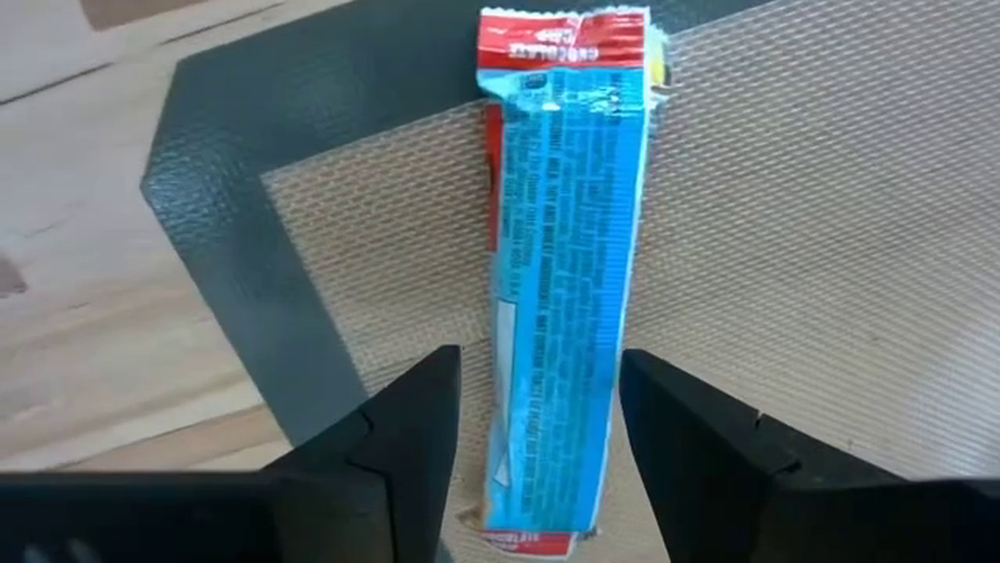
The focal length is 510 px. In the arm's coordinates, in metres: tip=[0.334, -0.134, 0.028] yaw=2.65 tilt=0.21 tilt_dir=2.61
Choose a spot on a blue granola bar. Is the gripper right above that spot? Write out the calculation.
Blue granola bar: at (563, 266)
Where the gripper would land: (545, 365)
Gap right in the image: about 0.004 m
Gap up in the image: about 0.022 m
Image right, in the arm's axes = (cos(yaw), sin(yaw)) = (cos(2.65), sin(2.65)) = (-0.882, 0.472)
Image up, in the arm's axes = (-sin(yaw), cos(yaw)) = (-0.472, -0.882)
Move = gap right * image right + gap up * image up = 0.004 * (-0.882, 0.472) + 0.022 * (-0.472, -0.882) = (-0.014, -0.018) m
New position = tip + move = (0.334, -0.134) + (-0.014, -0.018) = (0.320, -0.152) m
Length of the move = sqrt((-0.014)^2 + (-0.018)^2) = 0.023 m
Lined up (within 0.02 m)? 0.023 >= 0.02, so no
